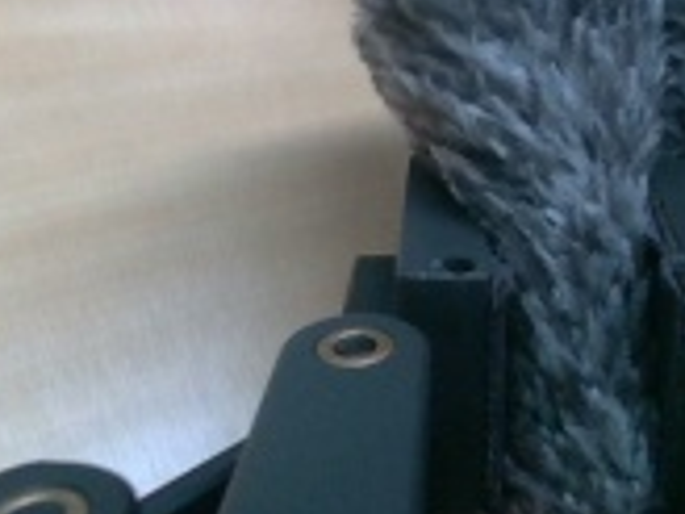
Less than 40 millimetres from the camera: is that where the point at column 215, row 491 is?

No.

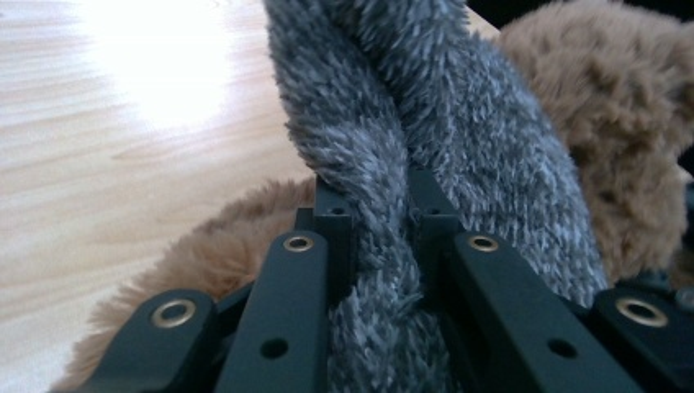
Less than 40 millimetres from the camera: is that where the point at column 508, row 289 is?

No.

